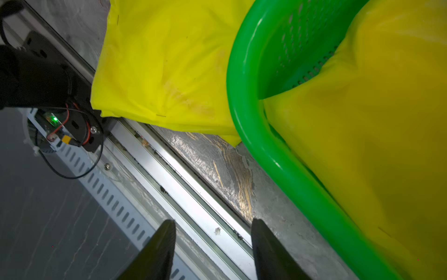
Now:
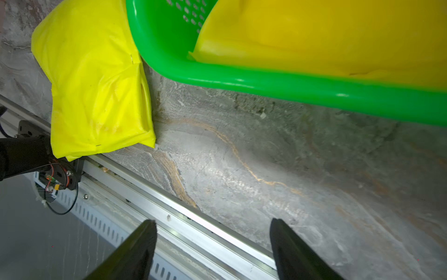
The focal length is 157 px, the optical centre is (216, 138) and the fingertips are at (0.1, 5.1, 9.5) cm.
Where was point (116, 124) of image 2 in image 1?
[207, 102]
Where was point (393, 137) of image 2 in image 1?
out of view
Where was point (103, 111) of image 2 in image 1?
[191, 78]
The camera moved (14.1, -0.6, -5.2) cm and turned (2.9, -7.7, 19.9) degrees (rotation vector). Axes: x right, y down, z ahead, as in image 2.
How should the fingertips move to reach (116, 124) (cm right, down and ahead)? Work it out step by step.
Same point in image 1: (207, 102)
Lens distortion: small
Without the rotation = (207, 102) rotated by (-2.9, 7.7, -19.9) degrees = (217, 112)
Disparity in x = 217 − 116 = 101 px
Pixels from centre = 217 − 216 = 1 px
Depth = (focal length × move right − pixels from centre × move ahead) / disparity = (157 × 14.1 − 1 × (-5.2)) / 101 = (2213.7 − (-5.2)) / 101 = 2218.9 / 101 = 22.0 cm
Right of the camera = (x − centre x) × depth / focal length = (116 − 216) × 22.0 / 157 = -14.0 cm
Down from the camera = (y − centre y) × depth / focal length = (124 − 138) × 22.0 / 157 = -2.0 cm
From the fingertips = (right, down, depth) − fingertips = (-14.0, -2.0, 22.0) − (0.1, 5.1, 9.5) = (-14.1, -7.1, 12.5) cm
Between the fingers? no
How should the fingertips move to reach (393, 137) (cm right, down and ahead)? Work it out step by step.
Same point in image 1: out of view, so can't triangulate
Depth ≈ 15.2 cm
Right of the camera = (x − centre x) × depth / focal length = (393 − 216) × 15.2 / 157 = 17.1 cm
Down from the camera = (y − centre y) × depth / focal length = (137 − 138) × 15.2 / 157 = -0.1 cm
From the fingertips = (right, down, depth) − fingertips = (17.1, -0.1, 15.2) − (0.1, 5.1, 9.5) = (17.0, -5.2, 5.7) cm
Between the fingers? no
